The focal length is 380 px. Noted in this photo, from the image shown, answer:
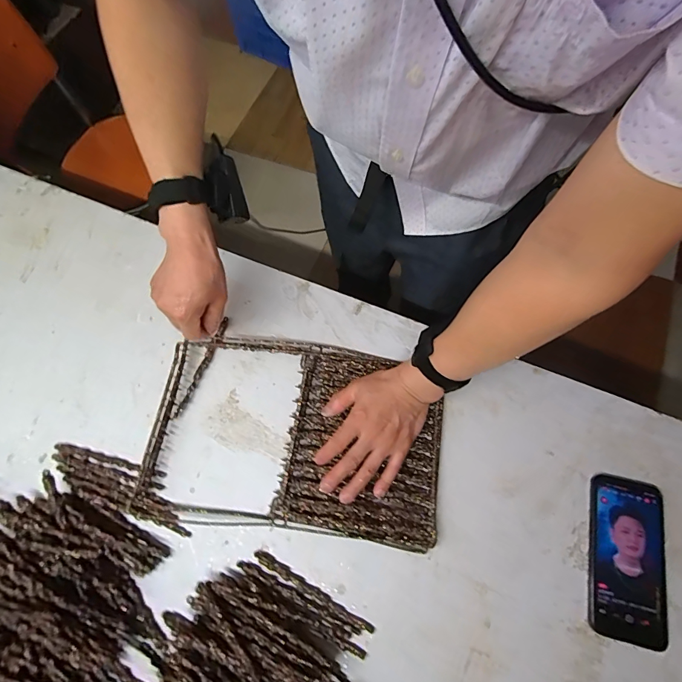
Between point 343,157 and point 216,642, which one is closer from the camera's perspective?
point 216,642

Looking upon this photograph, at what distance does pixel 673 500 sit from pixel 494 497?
205mm

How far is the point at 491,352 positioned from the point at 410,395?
144 millimetres

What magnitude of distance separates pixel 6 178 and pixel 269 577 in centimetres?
79.9

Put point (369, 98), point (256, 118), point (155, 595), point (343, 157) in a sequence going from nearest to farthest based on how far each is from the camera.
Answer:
point (369, 98) → point (155, 595) → point (343, 157) → point (256, 118)

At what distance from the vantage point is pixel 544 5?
18.3 cm

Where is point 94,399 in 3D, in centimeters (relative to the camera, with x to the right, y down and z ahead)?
(-34.7, 8.2, 53.7)

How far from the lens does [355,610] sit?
0.43 m

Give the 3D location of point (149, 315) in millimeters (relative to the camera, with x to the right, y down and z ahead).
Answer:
(-292, -39, 582)

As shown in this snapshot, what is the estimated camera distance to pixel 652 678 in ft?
1.31

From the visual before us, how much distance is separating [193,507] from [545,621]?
1.395 feet

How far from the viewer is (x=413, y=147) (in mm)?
315

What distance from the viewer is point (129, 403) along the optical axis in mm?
532

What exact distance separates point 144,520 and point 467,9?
568mm

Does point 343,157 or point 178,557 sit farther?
point 343,157

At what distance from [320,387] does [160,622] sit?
1.049ft

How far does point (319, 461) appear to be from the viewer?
464 millimetres

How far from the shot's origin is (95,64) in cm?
158.1

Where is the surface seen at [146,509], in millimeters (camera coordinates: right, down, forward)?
(-237, 205, 466)

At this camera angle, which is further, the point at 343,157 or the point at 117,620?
the point at 343,157

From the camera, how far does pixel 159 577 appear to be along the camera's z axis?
0.45 metres

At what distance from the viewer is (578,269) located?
0.25 m

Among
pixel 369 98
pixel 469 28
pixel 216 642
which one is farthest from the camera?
pixel 216 642
